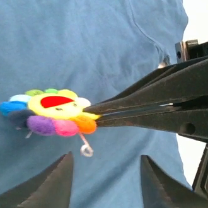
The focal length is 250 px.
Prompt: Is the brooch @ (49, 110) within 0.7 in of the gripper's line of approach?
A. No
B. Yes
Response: A

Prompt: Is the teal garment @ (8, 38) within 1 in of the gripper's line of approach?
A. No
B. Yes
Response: A

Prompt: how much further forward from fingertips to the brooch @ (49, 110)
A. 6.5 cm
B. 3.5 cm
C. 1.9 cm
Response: B

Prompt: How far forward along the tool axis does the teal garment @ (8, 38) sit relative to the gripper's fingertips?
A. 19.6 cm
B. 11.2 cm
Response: B

